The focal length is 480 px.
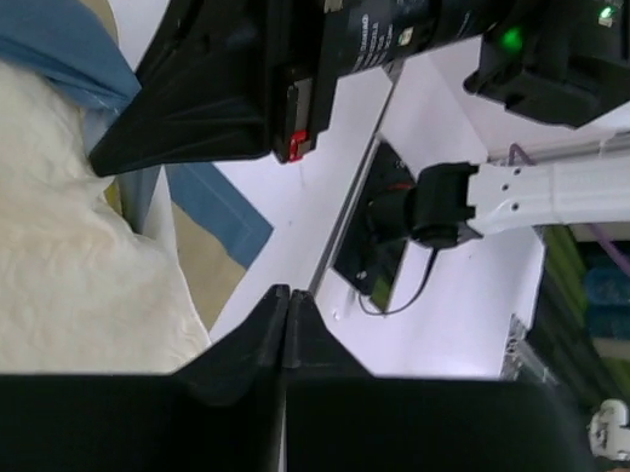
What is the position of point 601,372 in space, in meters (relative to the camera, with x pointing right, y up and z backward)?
(2.705, -1.288, -4.475)

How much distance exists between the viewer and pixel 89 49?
194mm

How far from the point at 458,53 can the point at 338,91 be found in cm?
24.1

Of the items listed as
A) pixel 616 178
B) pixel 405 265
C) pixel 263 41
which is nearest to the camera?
pixel 263 41

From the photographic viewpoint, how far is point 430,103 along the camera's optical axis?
729mm

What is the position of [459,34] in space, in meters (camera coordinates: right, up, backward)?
(0.069, 0.096, -0.227)

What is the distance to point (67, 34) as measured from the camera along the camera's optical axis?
193mm

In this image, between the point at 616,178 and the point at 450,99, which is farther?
the point at 450,99

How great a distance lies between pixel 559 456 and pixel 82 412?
3.2 centimetres

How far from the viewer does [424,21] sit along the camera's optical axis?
0.209 m

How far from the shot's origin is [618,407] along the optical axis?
3.151 ft

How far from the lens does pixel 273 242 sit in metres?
0.494

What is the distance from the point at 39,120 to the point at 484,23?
206 millimetres

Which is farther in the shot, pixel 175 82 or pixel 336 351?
pixel 175 82

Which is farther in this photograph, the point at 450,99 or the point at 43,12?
the point at 450,99

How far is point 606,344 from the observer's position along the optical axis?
419.6 cm

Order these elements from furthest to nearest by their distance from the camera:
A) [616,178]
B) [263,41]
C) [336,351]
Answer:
1. [616,178]
2. [263,41]
3. [336,351]

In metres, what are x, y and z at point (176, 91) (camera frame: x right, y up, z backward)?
(-0.056, 0.059, -0.193)

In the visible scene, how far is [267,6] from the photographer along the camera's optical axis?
169 mm

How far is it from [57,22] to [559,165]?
41.7 cm

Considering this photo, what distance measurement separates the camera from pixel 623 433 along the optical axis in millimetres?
931

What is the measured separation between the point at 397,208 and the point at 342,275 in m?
0.102

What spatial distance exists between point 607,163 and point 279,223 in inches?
12.17
